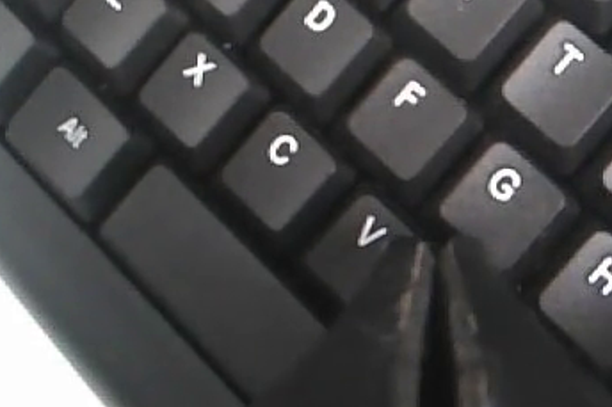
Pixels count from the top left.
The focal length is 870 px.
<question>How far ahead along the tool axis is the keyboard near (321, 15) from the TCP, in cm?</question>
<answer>Roughly 3.1 cm.</answer>
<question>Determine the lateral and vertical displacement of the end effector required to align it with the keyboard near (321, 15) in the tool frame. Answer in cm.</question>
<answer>1.7 cm to the left, 3.9 cm up.</answer>
